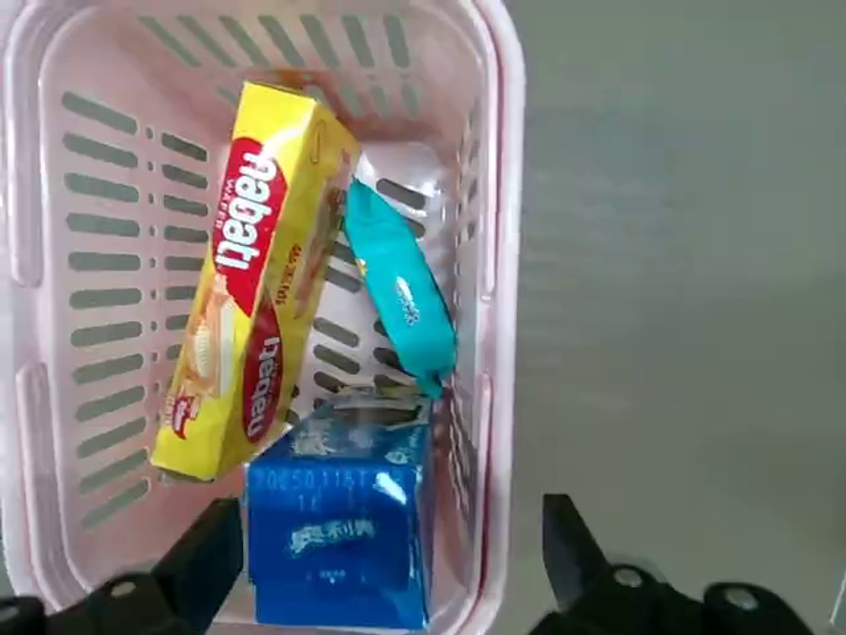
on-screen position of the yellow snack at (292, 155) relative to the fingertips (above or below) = above
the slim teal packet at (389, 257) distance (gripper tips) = 16.2 centimeters
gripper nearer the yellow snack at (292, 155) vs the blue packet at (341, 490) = the blue packet
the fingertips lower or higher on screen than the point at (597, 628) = higher
